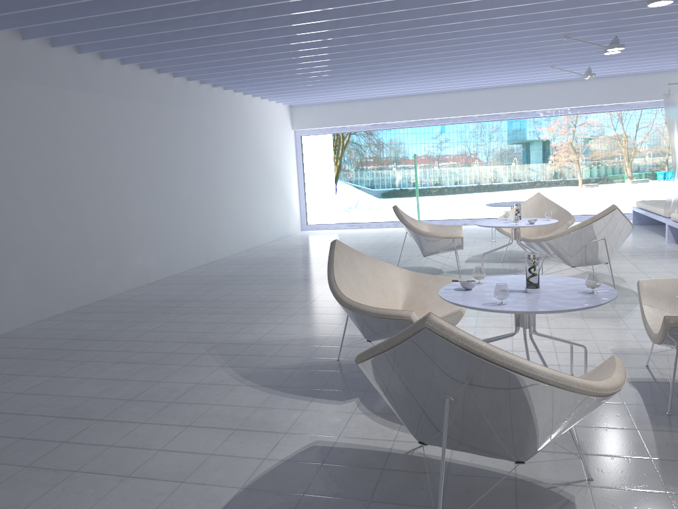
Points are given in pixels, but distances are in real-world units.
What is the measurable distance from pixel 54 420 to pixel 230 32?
3.73 metres

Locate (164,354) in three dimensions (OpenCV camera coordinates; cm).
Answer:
(-119, 68, 400)

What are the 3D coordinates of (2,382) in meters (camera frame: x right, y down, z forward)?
(-2.08, 0.79, 3.63)

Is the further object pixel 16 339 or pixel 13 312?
pixel 13 312

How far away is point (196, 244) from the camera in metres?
7.93

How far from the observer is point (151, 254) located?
22.7 ft

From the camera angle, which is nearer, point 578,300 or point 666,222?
point 578,300

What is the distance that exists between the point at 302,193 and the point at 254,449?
31.2 feet

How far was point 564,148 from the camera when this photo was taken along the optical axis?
1188 cm

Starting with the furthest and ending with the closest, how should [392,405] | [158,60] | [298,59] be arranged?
1. [298,59]
2. [158,60]
3. [392,405]

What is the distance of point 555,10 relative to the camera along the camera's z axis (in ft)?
17.2

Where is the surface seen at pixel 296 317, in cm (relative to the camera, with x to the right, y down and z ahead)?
(-34, 51, 481)

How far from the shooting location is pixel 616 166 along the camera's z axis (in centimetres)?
1168

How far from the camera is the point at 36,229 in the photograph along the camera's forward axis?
17.2 feet

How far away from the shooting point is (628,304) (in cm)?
457

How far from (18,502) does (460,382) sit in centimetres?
174

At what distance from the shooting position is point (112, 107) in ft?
20.7

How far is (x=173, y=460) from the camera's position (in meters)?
2.47

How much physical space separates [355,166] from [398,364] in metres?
11.6

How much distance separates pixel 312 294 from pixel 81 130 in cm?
281

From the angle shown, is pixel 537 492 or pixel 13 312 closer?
pixel 537 492

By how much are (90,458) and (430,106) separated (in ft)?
30.8

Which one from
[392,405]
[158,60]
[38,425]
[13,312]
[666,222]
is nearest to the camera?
[392,405]
